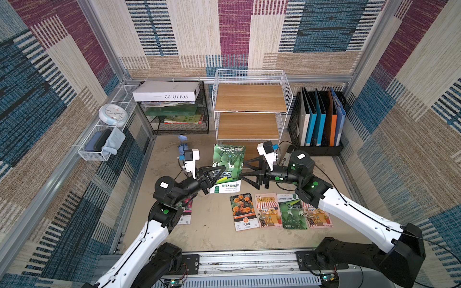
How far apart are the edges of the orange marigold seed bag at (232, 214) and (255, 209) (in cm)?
11.5
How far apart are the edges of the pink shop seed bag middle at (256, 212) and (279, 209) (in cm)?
11.5
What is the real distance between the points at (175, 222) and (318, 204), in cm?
43.1
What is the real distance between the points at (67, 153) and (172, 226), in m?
0.446
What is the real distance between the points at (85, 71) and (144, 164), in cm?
57.9
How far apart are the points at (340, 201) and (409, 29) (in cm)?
70.3
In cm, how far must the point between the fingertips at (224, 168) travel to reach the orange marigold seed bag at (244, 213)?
35.8
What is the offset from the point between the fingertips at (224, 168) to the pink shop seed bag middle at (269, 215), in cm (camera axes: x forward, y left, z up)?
24.4, -20.3, -25.0
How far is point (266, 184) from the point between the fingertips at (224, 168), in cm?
15.1
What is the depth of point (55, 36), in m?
0.593
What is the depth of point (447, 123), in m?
0.560
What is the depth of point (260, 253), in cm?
78.7
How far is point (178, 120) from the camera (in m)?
0.999
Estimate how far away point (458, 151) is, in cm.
53.4
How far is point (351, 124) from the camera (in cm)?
101.4
